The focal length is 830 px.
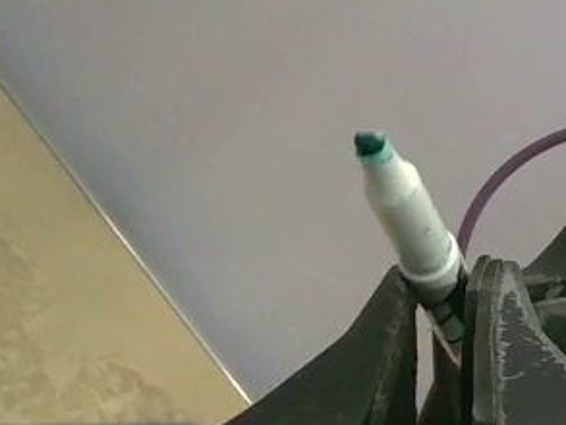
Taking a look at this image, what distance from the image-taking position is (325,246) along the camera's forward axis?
2.459ft

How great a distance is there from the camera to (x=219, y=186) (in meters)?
0.79

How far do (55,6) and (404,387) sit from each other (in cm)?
79.8

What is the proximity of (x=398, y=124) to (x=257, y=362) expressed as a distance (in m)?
0.25

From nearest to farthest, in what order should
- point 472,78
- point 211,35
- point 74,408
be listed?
point 74,408, point 472,78, point 211,35

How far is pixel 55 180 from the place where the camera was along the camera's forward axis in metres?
0.76

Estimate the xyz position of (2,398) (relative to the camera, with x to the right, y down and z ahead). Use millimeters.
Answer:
(-165, 113, 585)

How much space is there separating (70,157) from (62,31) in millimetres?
116

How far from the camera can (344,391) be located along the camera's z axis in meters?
0.09

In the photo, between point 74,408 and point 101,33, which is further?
point 101,33

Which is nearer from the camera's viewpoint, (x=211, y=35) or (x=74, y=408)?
(x=74, y=408)

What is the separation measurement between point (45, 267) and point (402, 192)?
0.60 m

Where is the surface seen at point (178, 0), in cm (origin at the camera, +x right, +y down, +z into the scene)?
(-8.9, -19.0, 77.6)

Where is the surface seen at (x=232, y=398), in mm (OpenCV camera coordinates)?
(-36, 153, 734)

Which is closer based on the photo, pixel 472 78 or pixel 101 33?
pixel 472 78

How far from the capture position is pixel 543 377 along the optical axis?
0.09m

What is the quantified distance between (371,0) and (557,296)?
51.6cm

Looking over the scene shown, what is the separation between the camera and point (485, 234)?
2.246 feet

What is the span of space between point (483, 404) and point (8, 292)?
0.59 meters

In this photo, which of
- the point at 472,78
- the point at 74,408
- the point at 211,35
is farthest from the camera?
the point at 211,35

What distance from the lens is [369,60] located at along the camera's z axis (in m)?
0.70

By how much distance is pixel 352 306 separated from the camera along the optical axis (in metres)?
0.75

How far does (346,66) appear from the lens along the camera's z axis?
2.347ft
